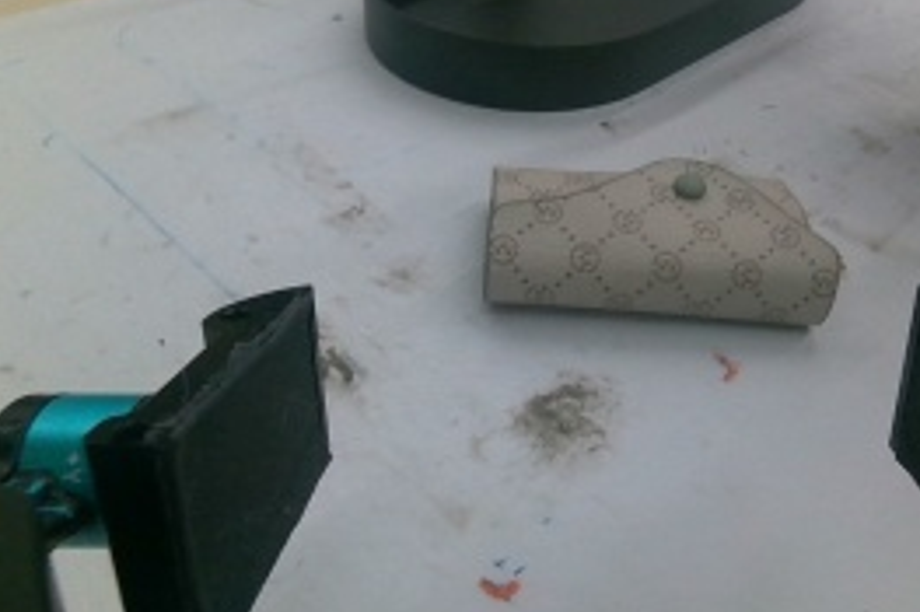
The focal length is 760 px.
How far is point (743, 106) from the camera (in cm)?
34.9
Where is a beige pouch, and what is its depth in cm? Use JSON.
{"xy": [680, 239], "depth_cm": 22.9}
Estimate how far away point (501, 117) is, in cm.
32.4
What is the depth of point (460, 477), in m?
0.193
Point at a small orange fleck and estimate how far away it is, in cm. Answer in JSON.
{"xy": [501, 592], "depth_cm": 17.2}
